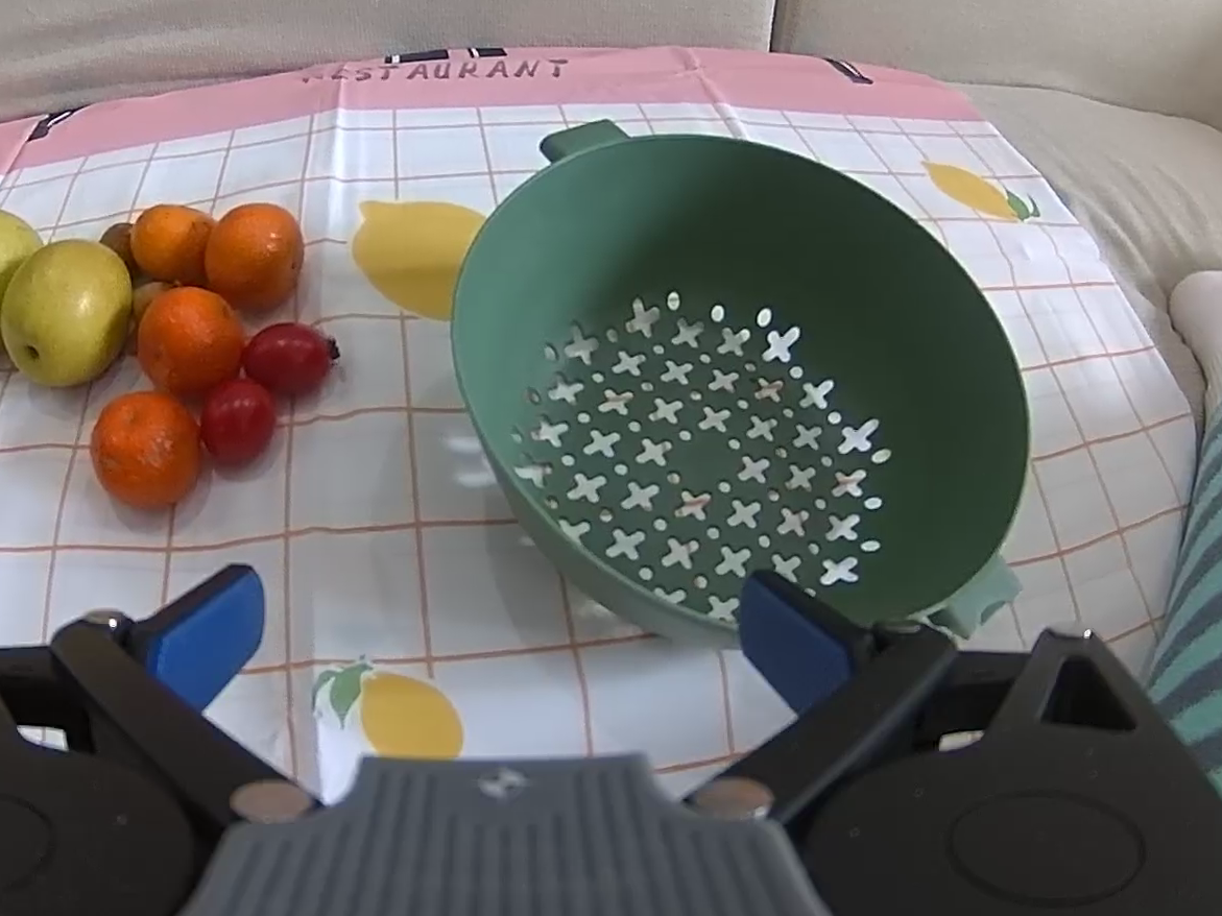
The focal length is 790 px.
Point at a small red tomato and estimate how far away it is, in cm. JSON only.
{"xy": [238, 416], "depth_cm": 28.6}
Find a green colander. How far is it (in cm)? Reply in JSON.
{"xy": [719, 364], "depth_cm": 33.6}
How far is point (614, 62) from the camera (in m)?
0.500
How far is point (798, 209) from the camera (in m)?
0.304
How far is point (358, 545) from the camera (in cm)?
27.7
